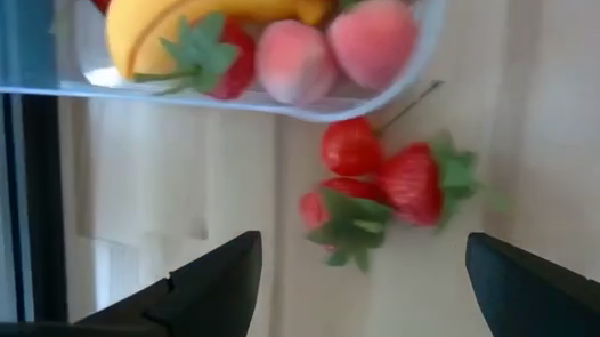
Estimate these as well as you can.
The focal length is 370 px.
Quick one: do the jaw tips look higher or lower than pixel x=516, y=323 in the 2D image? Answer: higher
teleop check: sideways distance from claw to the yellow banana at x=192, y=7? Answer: left: 6.4cm
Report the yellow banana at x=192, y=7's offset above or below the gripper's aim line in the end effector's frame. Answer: up: 7.1cm
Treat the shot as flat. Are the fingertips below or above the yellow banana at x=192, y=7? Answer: below
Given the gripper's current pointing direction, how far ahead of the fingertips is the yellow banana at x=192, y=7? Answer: 6.0cm
